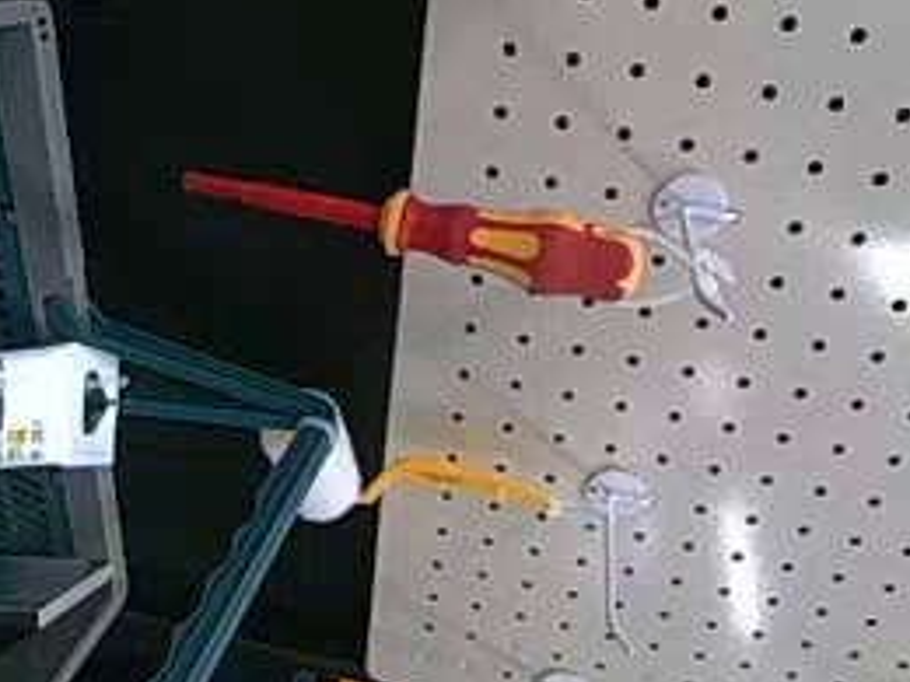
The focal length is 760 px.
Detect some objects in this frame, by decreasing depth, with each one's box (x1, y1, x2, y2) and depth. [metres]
white metal hook: [584, 469, 654, 654]; 0.429 m
white metal hook: [651, 171, 742, 322]; 0.355 m
red yellow screwdriver: [182, 171, 648, 301]; 0.290 m

